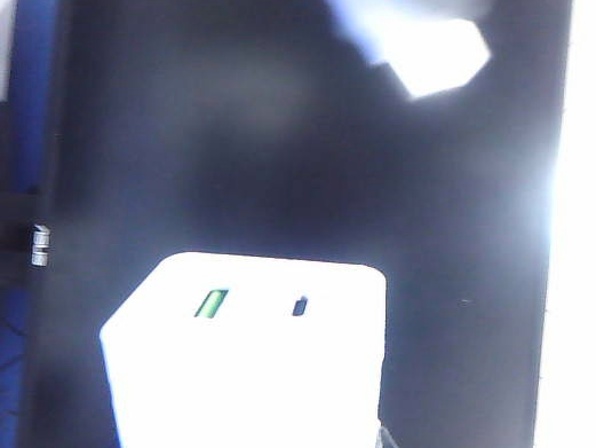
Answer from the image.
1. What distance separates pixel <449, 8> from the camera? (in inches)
13.2 in
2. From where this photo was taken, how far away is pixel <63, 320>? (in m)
0.380 m
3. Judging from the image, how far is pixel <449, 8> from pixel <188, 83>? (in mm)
182 mm
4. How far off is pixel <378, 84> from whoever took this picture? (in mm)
344 mm
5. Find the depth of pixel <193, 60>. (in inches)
14.6 in
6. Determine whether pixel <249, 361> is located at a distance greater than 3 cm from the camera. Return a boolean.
true
